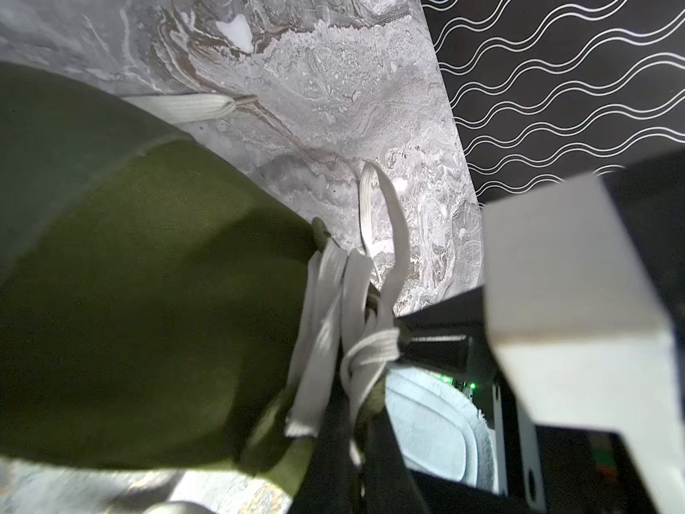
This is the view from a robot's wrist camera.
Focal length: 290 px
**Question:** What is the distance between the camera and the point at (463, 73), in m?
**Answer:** 0.405m

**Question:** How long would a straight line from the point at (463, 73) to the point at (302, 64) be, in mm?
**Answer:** 326mm

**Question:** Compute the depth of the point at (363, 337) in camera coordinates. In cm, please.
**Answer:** 9.3cm

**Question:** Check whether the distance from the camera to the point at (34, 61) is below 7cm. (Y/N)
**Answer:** N

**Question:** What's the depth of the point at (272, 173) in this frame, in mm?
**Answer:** 172mm

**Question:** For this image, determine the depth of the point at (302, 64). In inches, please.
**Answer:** 7.5in

